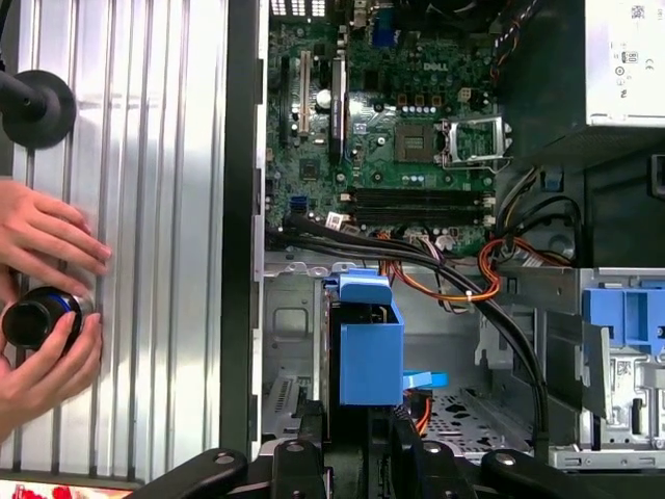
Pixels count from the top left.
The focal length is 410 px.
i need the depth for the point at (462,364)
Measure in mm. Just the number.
447
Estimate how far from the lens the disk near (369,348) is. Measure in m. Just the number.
0.126
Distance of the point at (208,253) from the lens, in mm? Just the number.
439
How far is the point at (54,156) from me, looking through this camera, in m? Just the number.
0.439
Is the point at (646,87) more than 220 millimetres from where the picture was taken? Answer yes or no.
Yes.
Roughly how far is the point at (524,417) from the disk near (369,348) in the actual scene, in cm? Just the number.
31.1
